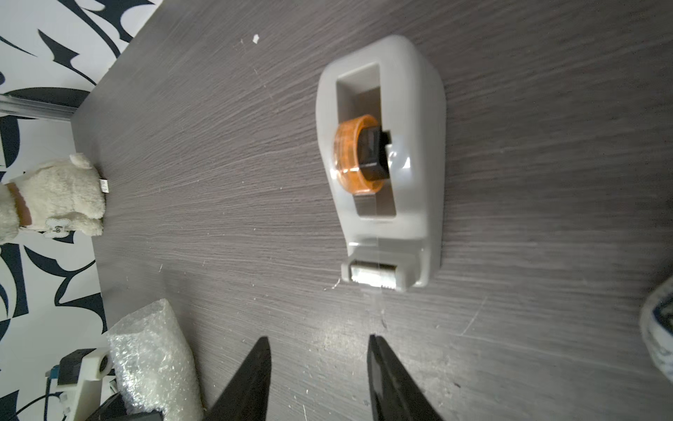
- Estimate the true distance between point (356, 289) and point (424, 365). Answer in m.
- My estimate is 0.063m.
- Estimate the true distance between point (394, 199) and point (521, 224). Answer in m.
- My estimate is 0.066m.
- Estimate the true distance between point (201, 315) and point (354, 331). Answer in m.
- My estimate is 0.254m.
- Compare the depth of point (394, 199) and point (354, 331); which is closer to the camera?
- I'd say point (394, 199).
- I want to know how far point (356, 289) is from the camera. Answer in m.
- I'd estimate 0.183m.
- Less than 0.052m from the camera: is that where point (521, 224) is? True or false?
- false
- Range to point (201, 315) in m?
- Maybe 0.337m.
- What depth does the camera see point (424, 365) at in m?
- It's about 0.158m away.
